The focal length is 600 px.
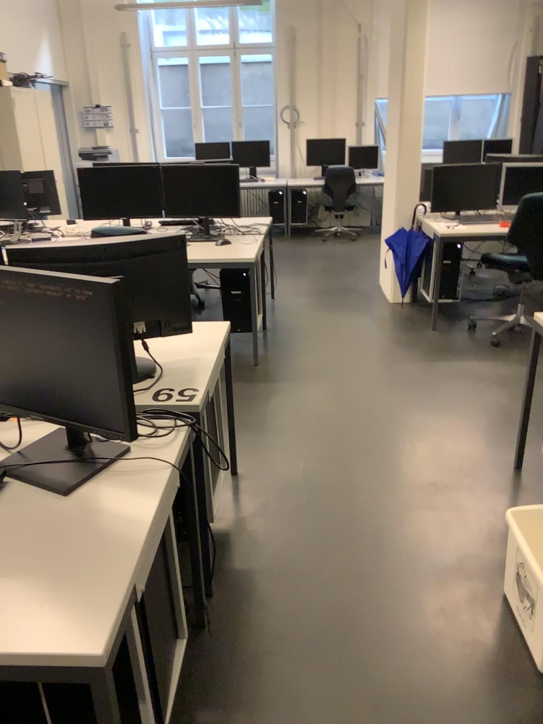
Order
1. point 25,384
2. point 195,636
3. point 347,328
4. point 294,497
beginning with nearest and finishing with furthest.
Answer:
point 25,384
point 195,636
point 294,497
point 347,328

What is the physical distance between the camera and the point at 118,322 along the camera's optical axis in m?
1.26

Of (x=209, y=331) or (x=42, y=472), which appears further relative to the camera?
(x=209, y=331)

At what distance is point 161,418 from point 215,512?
0.92 meters

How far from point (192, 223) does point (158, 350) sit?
91.5 inches

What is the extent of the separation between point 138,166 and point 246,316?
51.9 inches

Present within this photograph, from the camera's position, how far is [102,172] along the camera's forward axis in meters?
4.21

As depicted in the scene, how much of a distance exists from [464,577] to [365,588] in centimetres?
35

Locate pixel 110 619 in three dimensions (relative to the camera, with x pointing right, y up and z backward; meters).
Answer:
(-0.27, -0.45, -1.01)

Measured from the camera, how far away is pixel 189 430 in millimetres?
1771

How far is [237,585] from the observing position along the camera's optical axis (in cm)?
209

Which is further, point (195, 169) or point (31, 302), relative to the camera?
point (195, 169)

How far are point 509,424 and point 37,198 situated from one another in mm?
3490

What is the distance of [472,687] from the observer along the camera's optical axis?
168 centimetres

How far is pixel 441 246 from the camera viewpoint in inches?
183

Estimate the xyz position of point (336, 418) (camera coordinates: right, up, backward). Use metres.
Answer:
(0.36, -0.35, -3.23)

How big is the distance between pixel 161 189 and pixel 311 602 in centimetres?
311

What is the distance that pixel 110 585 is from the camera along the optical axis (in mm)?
1080

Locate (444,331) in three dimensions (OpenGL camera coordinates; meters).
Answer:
(1.32, 0.18, -4.54)

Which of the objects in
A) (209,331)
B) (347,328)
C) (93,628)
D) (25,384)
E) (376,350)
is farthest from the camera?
(347,328)

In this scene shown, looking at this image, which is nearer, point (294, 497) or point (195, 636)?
point (195, 636)

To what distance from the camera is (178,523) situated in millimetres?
1764

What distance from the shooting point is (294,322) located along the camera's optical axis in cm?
481
